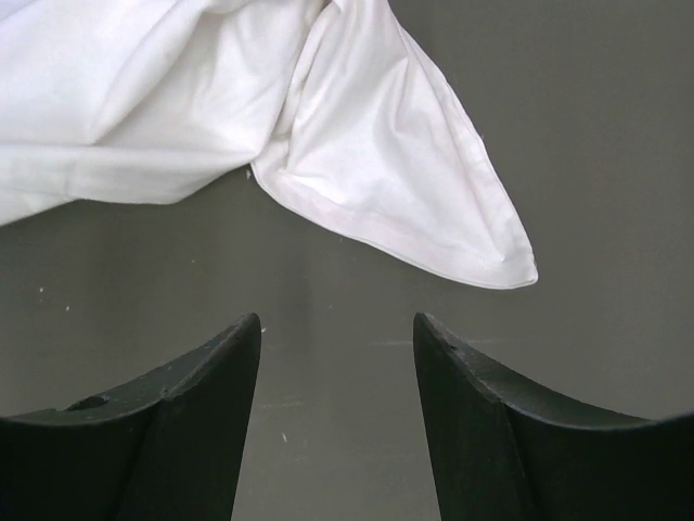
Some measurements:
**Question:** Can you measure the point at (634, 390) to the point at (76, 210)?
1) 1.934 m
2) 0.885 m
3) 4.226 m
4) 0.405 m
**Answer:** 4

**Question:** Can you measure the point at (241, 429) to the point at (50, 168)?
1) 0.358 m
2) 0.215 m
**Answer:** 2

**Question:** Can you measure the point at (87, 71) to the point at (95, 178)?
1) 0.294 m
2) 0.139 m
3) 0.031 m
4) 0.066 m
**Answer:** 4

**Question:** I'd like to know how much farther the point at (87, 71) is than the point at (569, 405) from where the camera is.
1) 0.294 m
2) 0.483 m
3) 0.179 m
**Answer:** 3

